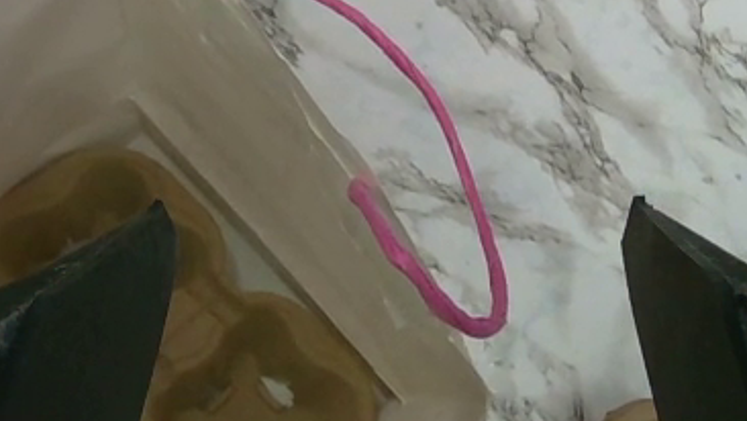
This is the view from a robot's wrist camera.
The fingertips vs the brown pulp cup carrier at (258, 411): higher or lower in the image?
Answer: Higher.
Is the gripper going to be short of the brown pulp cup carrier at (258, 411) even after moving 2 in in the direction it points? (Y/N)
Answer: Y.
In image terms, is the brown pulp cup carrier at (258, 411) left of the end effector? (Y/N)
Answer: Y.
